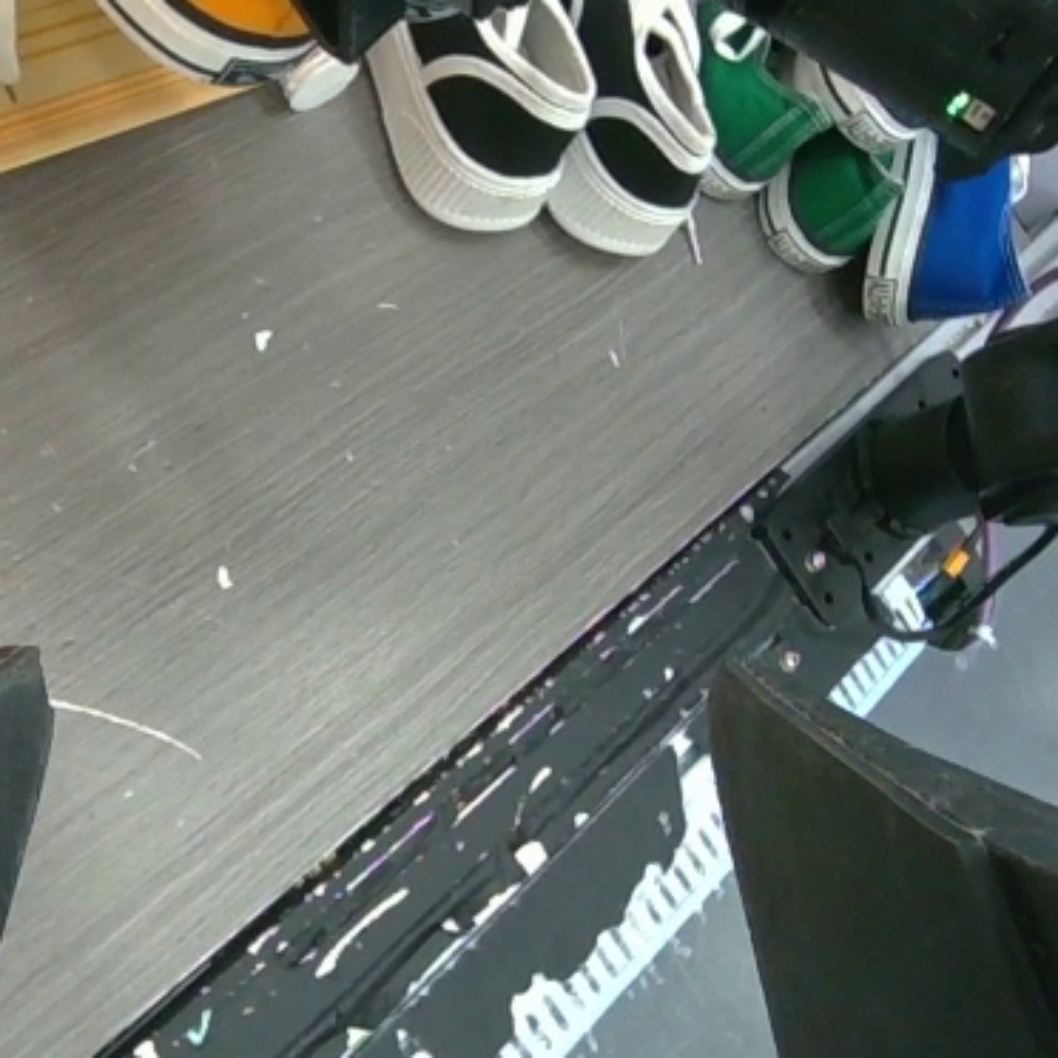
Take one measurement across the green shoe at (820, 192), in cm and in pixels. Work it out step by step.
Real span ≈ 6.0 cm
Edge pixels: (790, 162), (869, 240)
Apparent span = √((869 − 790)² + (240 − 162)²) = 111 px
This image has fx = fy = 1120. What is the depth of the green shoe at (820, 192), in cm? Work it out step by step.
Depth = focal length × real span / apparent span = 1120 × 6.0 / 111 = 60.5 cm
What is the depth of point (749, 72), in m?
0.583
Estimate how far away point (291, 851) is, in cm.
44.1
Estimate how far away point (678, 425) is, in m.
0.569
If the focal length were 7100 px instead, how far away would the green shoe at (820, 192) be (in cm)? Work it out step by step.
Depth = focal length × real span / apparent span = 7100 × 6.0 / 111 = 383.8 cm
